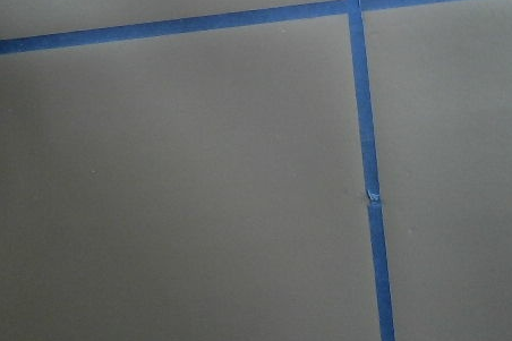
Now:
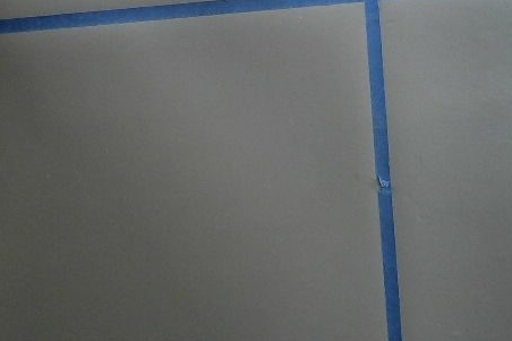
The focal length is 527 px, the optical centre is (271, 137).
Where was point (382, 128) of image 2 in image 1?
[369, 141]
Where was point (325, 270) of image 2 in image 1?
[316, 285]
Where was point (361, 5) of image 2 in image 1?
[345, 16]
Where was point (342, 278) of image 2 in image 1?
[334, 292]
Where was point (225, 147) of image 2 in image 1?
[212, 165]
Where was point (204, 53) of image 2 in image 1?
[187, 70]
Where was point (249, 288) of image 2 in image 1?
[241, 305]
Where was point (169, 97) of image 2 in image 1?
[153, 116]
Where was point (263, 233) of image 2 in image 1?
[253, 250]
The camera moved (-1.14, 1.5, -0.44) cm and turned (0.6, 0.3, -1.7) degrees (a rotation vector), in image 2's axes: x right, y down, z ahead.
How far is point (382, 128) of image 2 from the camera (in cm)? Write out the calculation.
Match in image 1: (369, 141)
Lens distortion: small
Without the rotation = (369, 141) rotated by (-0.6, -0.3, 1.7) degrees = (366, 149)
Shift in y = 149 − 128 = 21 px
Pixels from centre = 149 − 137 = 12 px
Depth = (focal length × move down − pixels from centre × move ahead) / shift = (527 × 1.5 − 12 × (-0.44)) / 21 = (790.5 − (-5.28)) / 21 = 795.78 / 21 = 37.9 cm
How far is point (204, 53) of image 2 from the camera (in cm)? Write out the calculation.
Match in image 1: (187, 70)
Lens distortion: small
Without the rotation = (187, 70) rotated by (-0.6, -0.3, 1.7) degrees = (186, 73)
Shift in y = 73 − 53 = 20 px
Pixels from centre = 73 − 137 = -64 px
Depth = (focal length × move down − pixels from centre × move ahead) / shift = (527 × 1.5 − (-64) × (-0.44)) / 20 = (790.5 − 28.16) / 20 = 762.34 / 20 = 38.1 cm
